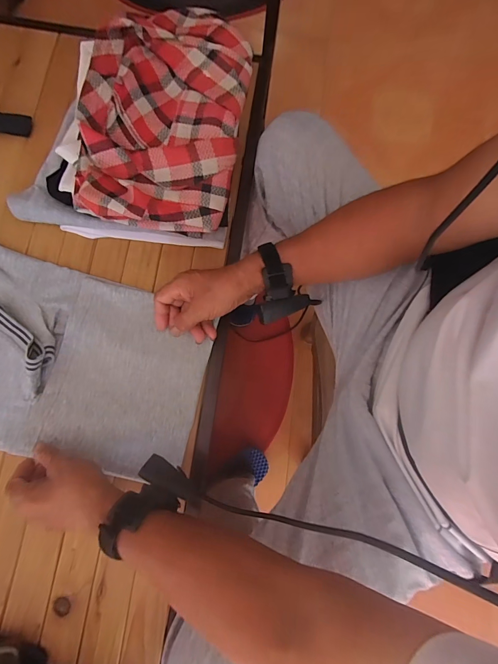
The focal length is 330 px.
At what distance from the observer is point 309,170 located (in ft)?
1.477

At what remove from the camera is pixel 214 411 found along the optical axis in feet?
2.715

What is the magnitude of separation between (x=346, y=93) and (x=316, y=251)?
3.549 feet

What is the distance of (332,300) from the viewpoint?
0.500 metres

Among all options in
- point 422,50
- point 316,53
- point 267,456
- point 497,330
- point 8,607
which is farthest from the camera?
point 422,50

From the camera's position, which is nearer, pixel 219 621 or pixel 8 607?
pixel 219 621

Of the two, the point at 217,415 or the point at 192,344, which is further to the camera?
the point at 217,415

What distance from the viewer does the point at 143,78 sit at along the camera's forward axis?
0.453 m

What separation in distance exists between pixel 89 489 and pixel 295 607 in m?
0.223

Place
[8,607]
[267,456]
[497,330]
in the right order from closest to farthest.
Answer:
[497,330], [8,607], [267,456]

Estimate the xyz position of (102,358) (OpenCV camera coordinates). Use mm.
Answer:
(-204, 37, 458)

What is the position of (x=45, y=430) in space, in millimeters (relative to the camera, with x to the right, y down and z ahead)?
(-268, 129, 434)

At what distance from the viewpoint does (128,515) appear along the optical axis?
328 millimetres

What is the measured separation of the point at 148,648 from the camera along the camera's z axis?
0.415 meters

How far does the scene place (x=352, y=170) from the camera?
0.450m

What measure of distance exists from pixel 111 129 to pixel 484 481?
566 millimetres

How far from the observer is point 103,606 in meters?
0.416

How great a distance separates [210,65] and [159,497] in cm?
57.0

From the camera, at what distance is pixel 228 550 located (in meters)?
0.298

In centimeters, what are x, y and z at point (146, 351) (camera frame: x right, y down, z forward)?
(-14.5, 2.7, 46.5)

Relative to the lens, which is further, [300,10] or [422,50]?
[422,50]

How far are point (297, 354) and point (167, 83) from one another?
0.611 meters

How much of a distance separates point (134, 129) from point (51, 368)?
0.345 meters
